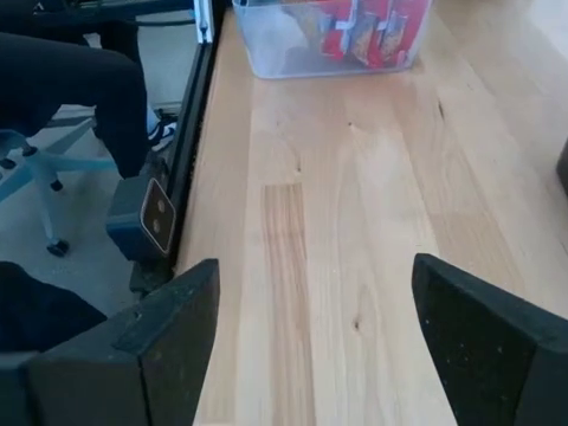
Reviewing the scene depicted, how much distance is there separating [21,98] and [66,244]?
21.32 inches

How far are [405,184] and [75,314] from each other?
68.1 centimetres

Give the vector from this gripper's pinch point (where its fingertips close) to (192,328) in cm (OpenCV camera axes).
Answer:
(-2.7, 0.5, -3.0)

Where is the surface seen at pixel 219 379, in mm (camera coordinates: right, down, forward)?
(-39, 99, 226)

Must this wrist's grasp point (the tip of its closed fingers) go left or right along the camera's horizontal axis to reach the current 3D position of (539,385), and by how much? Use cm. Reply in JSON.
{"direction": "right", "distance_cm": 3.4}

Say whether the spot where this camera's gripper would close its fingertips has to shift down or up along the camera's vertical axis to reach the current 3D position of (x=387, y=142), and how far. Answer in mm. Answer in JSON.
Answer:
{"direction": "up", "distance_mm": 83}

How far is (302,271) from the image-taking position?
0.269 meters

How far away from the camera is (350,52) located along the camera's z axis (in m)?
0.411

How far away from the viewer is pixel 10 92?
864 millimetres

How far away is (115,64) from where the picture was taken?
0.936 meters

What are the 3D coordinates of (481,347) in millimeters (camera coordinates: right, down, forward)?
(39, 27, 76)

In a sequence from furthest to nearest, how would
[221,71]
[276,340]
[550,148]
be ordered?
[221,71]
[550,148]
[276,340]

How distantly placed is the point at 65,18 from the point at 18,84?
0.389m

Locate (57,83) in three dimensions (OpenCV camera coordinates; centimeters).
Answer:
(-53.7, -30.7, 88.5)

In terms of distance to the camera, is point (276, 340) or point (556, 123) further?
point (556, 123)

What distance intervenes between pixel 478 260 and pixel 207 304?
22.9cm

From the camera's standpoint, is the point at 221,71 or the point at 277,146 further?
the point at 221,71

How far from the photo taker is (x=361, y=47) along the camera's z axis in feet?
1.335

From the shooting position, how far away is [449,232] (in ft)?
0.918

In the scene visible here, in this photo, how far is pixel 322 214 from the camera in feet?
0.988

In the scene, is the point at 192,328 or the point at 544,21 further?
the point at 544,21

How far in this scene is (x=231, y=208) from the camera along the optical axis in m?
0.315

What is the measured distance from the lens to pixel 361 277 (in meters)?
0.262

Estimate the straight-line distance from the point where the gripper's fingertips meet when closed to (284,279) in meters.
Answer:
0.160

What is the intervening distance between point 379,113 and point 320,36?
10.5cm

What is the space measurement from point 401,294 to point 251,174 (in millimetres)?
163

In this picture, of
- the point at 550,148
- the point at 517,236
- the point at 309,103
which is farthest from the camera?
the point at 309,103
